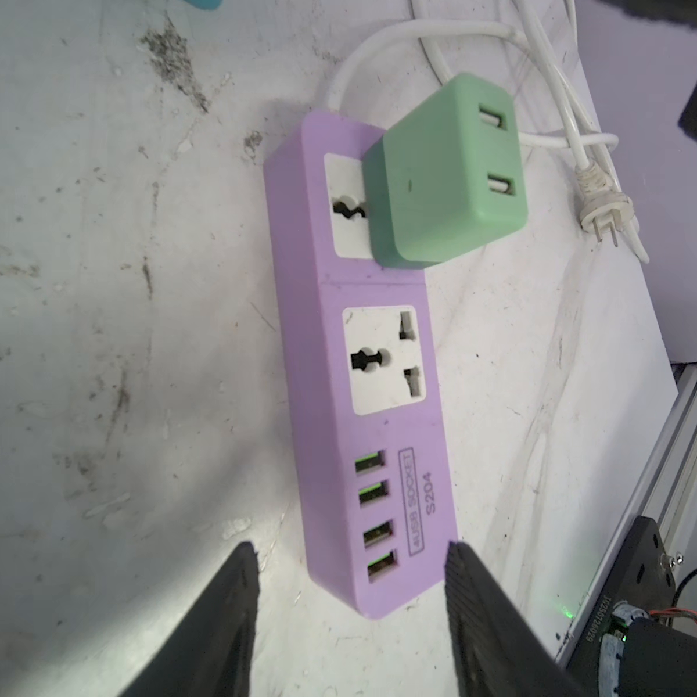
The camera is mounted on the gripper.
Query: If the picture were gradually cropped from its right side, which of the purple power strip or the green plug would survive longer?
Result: the purple power strip
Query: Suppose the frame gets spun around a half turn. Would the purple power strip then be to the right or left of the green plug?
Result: right
